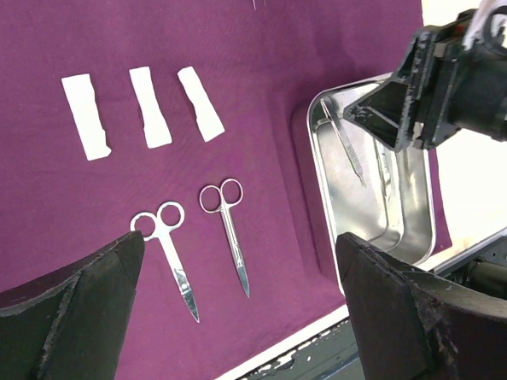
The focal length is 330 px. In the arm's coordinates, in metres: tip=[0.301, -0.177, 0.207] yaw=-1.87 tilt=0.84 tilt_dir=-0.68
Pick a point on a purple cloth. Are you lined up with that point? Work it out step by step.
Purple cloth: at (41, 207)
Spot straight below the gripper: (168, 198)
Offset right in the picture ≈ -0.110 m
Offset up in the picture ≈ -0.002 m
Picture right, in the arm's axes = (cos(yaw), sin(yaw)) = (cos(-1.87), sin(-1.87)) = (-0.295, -0.956)
Picture up, in the arm's axes = (-sin(yaw), cos(yaw)) = (0.956, -0.295)
Move = offset right × picture right + offset up × picture up = -0.110 × (-0.295, -0.956) + (-0.002) × (0.956, -0.295) = (0.031, 0.106) m
Goal = tip + move = (0.301, -0.177) + (0.031, 0.106) = (0.332, -0.071) m
Length of the move = √(0.031² + 0.106²) = 0.110 m
Lined up (within 0.02 m)? 0.110 ≥ 0.02, so no
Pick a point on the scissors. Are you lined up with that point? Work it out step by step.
Scissors: at (162, 230)
Spot straight below the gripper: (168, 198)
Offset right in the picture ≈ -0.006 m
Offset up in the picture ≈ -0.031 m
Picture right, in the arm's axes = (cos(yaw), sin(yaw)) = (cos(-1.87), sin(-1.87)) = (-0.295, -0.956)
Picture up, in the arm's axes = (-sin(yaw), cos(yaw)) = (0.956, -0.295)
Move = offset right × picture right + offset up × picture up = -0.006 × (-0.295, -0.956) + (-0.031) × (0.956, -0.295) = (-0.028, 0.015) m
Goal = tip + move = (0.301, -0.177) + (-0.028, 0.015) = (0.273, -0.162) m
Length of the move = √((-0.028)² + 0.015²) = 0.032 m
Lined up (within 0.02 m)? 0.032 ≥ 0.02, so no
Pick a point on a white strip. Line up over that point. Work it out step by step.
White strip: at (77, 86)
Spot straight below the gripper: (168, 198)
Offset right in the picture ≈ -0.076 m
Offset up in the picture ≈ 0.100 m
Picture right, in the arm's axes = (cos(yaw), sin(yaw)) = (cos(-1.87), sin(-1.87)) = (-0.295, -0.956)
Picture up, in the arm's axes = (-sin(yaw), cos(yaw)) = (0.956, -0.295)
Move = offset right × picture right + offset up × picture up = -0.076 × (-0.295, -0.956) + 0.100 × (0.956, -0.295) = (0.118, 0.043) m
Goal = tip + move = (0.301, -0.177) + (0.118, 0.043) = (0.419, -0.134) m
Length of the move = √(0.118² + 0.043²) = 0.126 m
Lined up already (within 0.02 m)? 0.126 ≥ 0.02, so no
